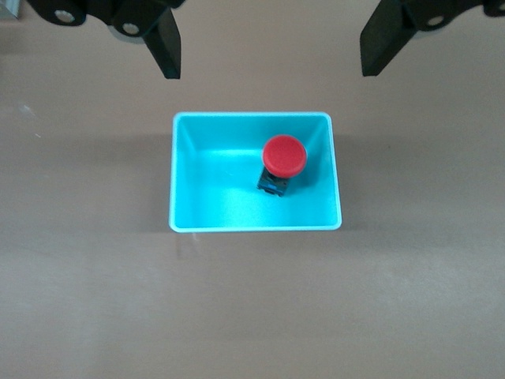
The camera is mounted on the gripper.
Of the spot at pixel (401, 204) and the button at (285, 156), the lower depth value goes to the button at (285, 156).
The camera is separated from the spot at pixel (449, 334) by 0.304 metres.
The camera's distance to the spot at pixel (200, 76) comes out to 0.367 metres.
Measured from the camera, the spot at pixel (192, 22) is 0.386 metres away.
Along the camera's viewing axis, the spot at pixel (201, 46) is 0.378 metres out.
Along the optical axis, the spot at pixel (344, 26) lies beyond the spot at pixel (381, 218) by 0.062 metres.
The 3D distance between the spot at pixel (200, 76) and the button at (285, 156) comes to 0.178 metres.
